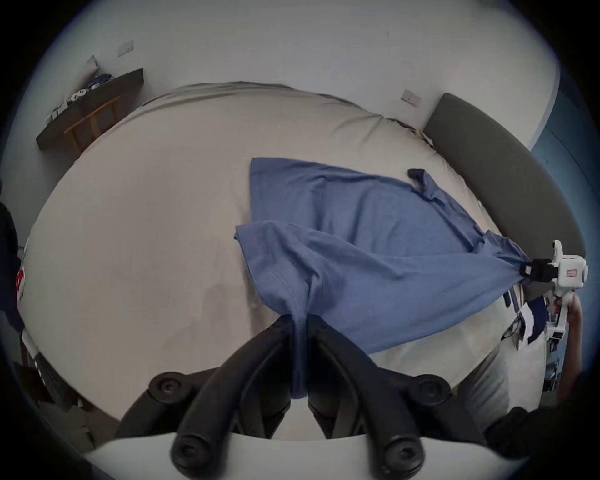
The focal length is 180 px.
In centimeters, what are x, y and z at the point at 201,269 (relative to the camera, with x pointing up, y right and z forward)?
(-3.6, -12.2, 19.5)

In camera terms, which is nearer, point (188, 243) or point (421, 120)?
point (188, 243)

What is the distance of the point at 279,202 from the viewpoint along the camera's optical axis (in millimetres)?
274

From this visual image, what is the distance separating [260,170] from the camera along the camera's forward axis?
314mm

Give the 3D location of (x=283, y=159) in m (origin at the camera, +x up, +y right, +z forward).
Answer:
(0.170, -0.035, 0.345)

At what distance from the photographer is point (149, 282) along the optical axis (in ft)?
0.549

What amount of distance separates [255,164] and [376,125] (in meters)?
0.826

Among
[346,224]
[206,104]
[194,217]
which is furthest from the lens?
[206,104]

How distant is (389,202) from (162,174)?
0.466m

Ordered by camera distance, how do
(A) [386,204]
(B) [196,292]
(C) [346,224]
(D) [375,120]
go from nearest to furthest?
(B) [196,292]
(C) [346,224]
(A) [386,204]
(D) [375,120]

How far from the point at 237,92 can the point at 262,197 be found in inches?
31.81

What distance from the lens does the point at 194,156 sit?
307mm

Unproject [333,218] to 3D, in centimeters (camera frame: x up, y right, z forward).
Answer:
(3.4, 5.2, 27.1)

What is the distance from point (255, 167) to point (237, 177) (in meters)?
0.045

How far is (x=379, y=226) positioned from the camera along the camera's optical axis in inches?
11.26

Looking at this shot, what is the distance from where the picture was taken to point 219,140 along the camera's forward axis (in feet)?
1.171

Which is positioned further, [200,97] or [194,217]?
[200,97]

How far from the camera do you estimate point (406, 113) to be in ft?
3.351

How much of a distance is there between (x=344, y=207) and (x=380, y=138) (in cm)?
56.4

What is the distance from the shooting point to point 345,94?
3.112ft

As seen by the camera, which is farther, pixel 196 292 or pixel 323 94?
pixel 323 94

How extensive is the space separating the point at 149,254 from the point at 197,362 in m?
0.153

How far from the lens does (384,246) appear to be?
0.264 meters
